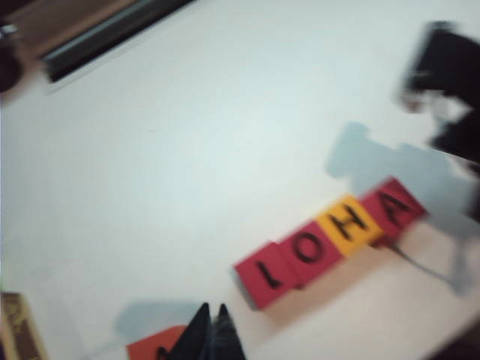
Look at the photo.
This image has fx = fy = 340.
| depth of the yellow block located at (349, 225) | 36 cm |
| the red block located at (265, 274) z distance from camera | 35 cm |
